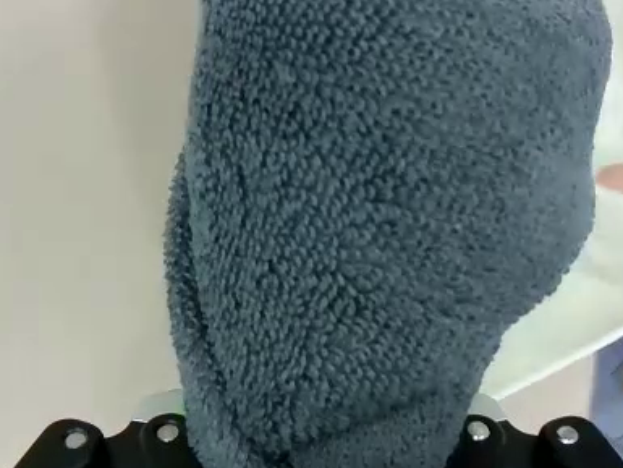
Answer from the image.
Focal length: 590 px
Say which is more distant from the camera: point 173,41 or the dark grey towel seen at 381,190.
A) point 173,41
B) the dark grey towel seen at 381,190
A
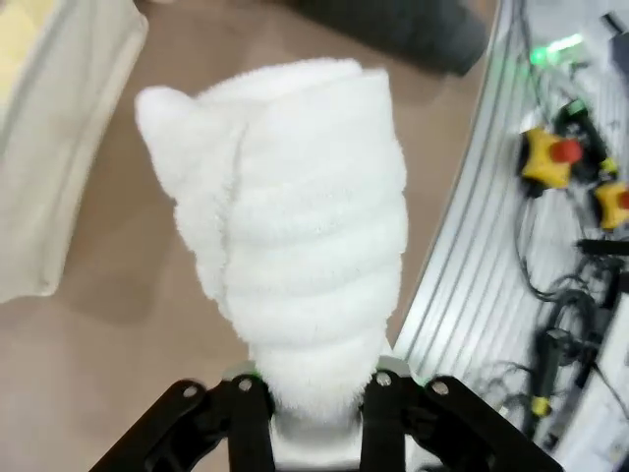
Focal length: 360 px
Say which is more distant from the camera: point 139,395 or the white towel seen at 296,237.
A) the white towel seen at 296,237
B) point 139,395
B
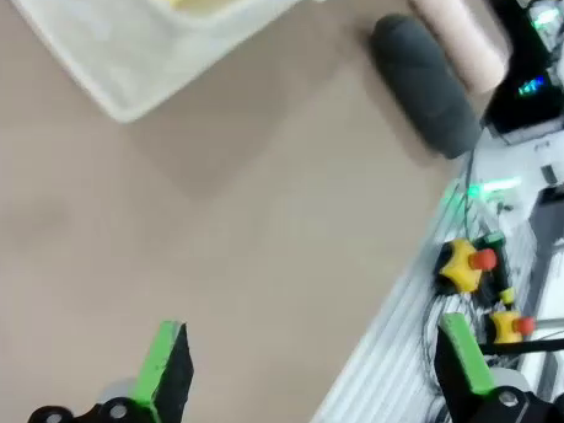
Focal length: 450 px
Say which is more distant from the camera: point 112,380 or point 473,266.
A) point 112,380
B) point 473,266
B
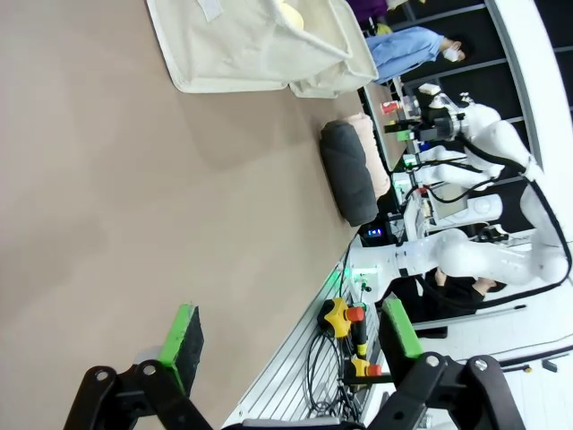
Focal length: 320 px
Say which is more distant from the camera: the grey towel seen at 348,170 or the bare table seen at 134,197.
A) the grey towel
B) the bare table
A
